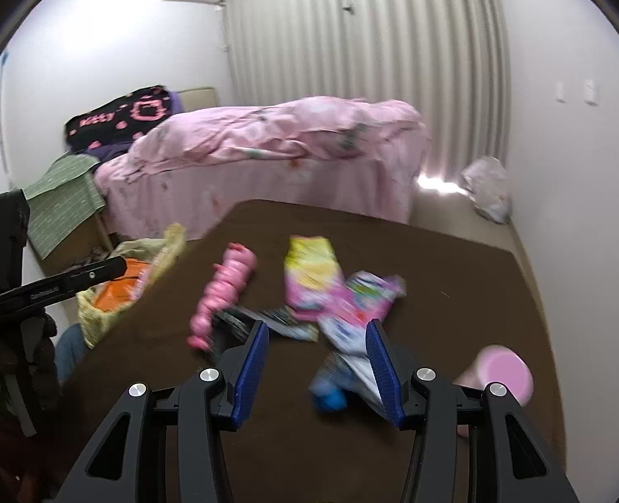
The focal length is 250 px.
(1) What is the direct line distance between the yellow trash bag near x=112, y=291 and the pink cup near x=504, y=377? Use a full sentence.
Solution: From the yellow trash bag near x=112, y=291 to the pink cup near x=504, y=377 it is 53.8 cm.
(2) The yellow trash bag near x=112, y=291 or the pink quilt near x=275, y=140: which one is nearer the camera? Use a full sentence.
Solution: Between the yellow trash bag near x=112, y=291 and the pink quilt near x=275, y=140, the one that comes first in depth is the yellow trash bag.
(3) Tell me the depth offset from the brown table near x=459, y=267 to the spot at pixel x=354, y=156. Use a full sentence.
Solution: The distance from the camera to the spot at pixel x=354, y=156 exceeds that to the brown table near x=459, y=267 by 16.1 cm.
(4) From this vantage point, how far off is the pink twisted wrapper near x=224, y=291? Use a full sentence.
Solution: Relative to the camera, the pink twisted wrapper near x=224, y=291 sits at a depth of 26.5 cm.
(5) Find the distance between the yellow-and-pink snack bag near x=312, y=275 and the camera. Use a full sentence.
Solution: The yellow-and-pink snack bag near x=312, y=275 sits 29.4 cm from the camera.
(6) depth from camera for the blue-and-white wrapper near x=337, y=381
Use a full sentence.
Solution: The camera depth at the blue-and-white wrapper near x=337, y=381 is 16.6 cm.
